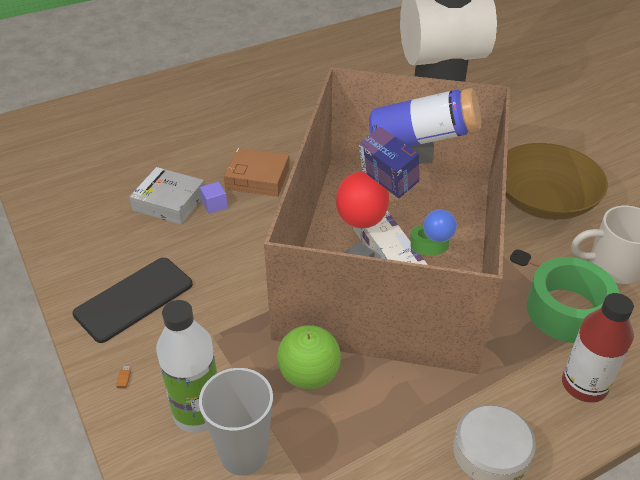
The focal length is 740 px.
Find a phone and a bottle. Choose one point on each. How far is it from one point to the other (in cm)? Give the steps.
Phone: at (131, 299), depth ≈ 97.5 cm
Bottle: at (185, 364), depth ≈ 75.4 cm
Difference in the image plane ≈ 12.2 cm
Depth difference = 97.5 - 75.4 = 22.1 cm
Total distance = sqrt(difference in the image plane^2 + depth difference^2) = sqrt(12.2^2 + 22.1^2) = 25.2 cm
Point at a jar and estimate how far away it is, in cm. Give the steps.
Location: (429, 117)
Edge pixels: (420, 98), (429, 141)
Apparent size = sqrt((429 - 420)^2 + (141 - 98)^2) = 44 px
Physical size ≈ 5.8 cm
Distance from the camera = focal length * physical size / apparent size = 740 * 5.8 / 44 = 97.5 cm
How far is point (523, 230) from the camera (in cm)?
108.2
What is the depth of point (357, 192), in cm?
97.3
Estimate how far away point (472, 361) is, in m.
0.884
